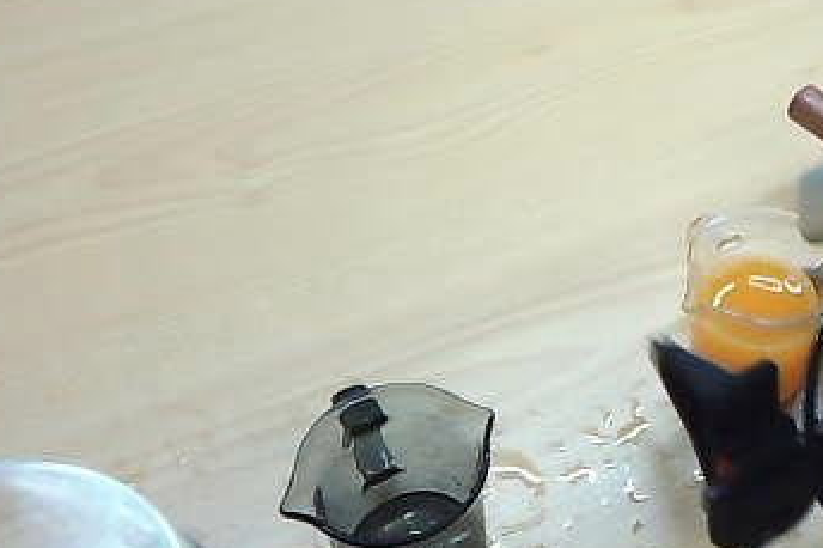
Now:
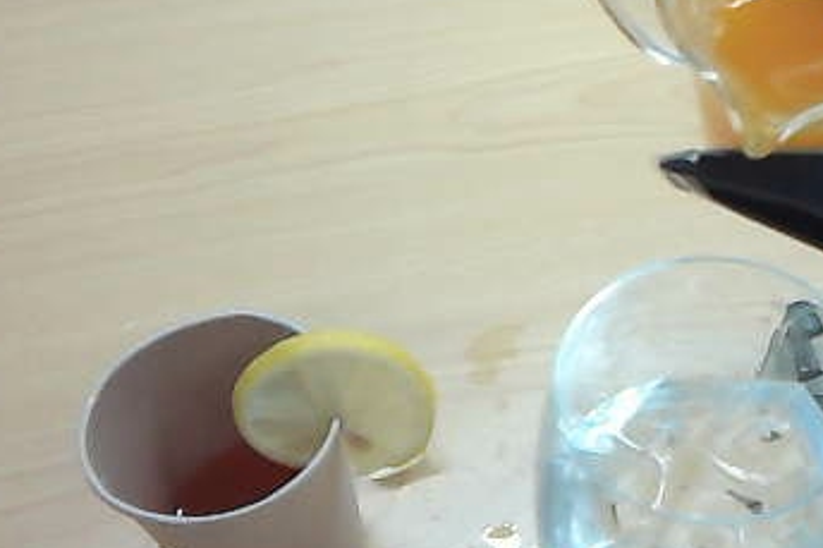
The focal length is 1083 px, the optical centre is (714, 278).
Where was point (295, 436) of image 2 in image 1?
out of view
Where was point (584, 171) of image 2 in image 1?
[108, 269]
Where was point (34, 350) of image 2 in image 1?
out of view
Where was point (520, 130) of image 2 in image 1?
[22, 232]
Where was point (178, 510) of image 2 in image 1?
out of view
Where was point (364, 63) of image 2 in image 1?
out of view
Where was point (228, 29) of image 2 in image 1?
out of view
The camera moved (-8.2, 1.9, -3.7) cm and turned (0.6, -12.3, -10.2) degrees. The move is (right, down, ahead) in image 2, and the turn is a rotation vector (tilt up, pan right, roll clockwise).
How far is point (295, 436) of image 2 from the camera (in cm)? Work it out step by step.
Same point in image 1: out of view, so can't triangulate
Depth by eye ≈ 33.4 cm
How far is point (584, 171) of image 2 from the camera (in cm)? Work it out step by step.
Same point in image 1: (108, 269)
Lens distortion: small
Corrected for the turn = (108, 269) rotated by (-0.6, 12.3, 10.2) degrees = (392, 202)
Parallax in x = 392 - 584 = -192 px
Pixels from centre = 392 - 714 = -322 px
Depth = (focal length × move right - pixels from centre × move ahead) / parallax = (1083 × (-8.2) - (-322) × (-3.7)) / (-192) = (-8880.6 - 1191.4) / (-192) = -10072 / (-192) = 52.5 cm
